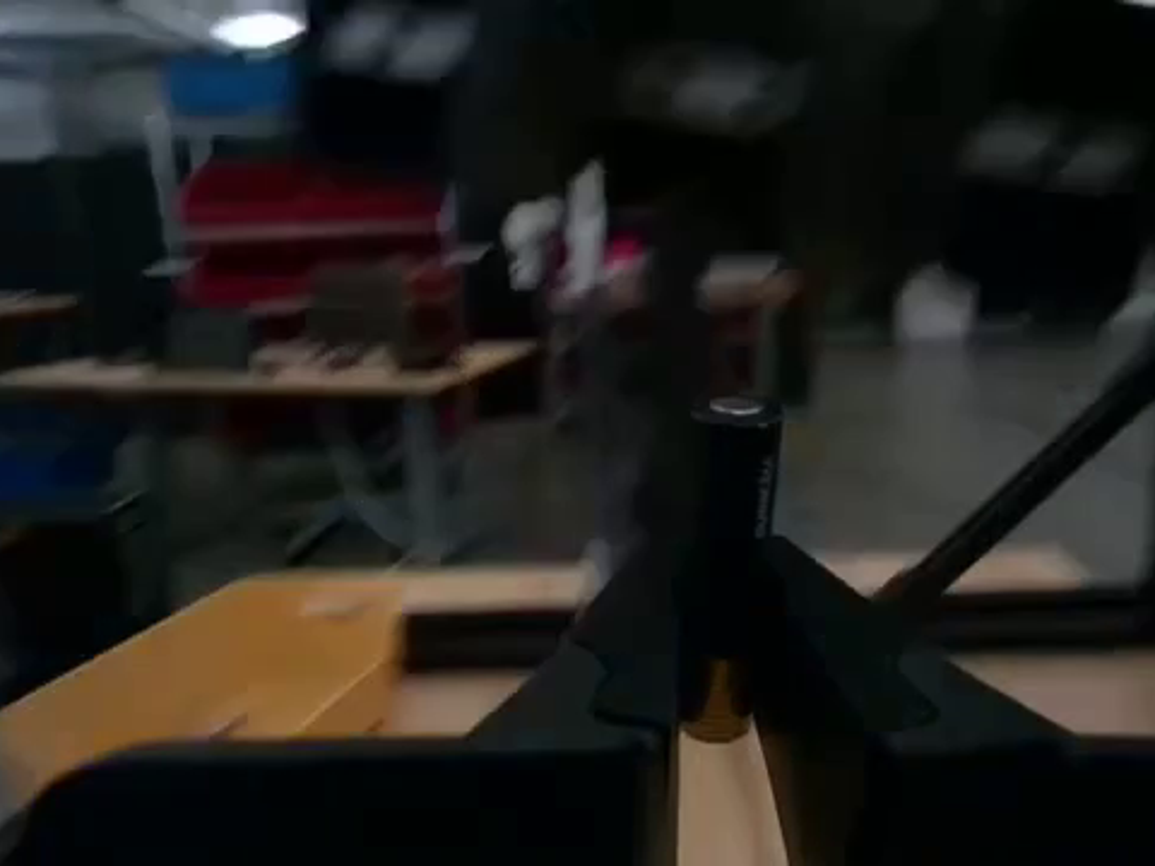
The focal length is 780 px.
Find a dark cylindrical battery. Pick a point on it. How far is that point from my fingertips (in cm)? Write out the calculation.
Where the fingertips would meet: at (710, 576), depth ≈ 11.0 cm
Dark cylindrical battery: at (737, 422), depth ≈ 8.4 cm
Forward = object depth - fingertip depth = 8.4 - 11.0 = -2.6 cm
Right of the fingertips ≈ 0.1 cm
Down from the fingertips ≈ -2.1 cm
Total distance = √(forward² + right² + down²) = √((-2.6)² + 0.1² + (-2.1)²) = 3.3 cm
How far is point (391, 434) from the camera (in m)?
3.07
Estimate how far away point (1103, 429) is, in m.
0.54
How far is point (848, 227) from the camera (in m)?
0.15
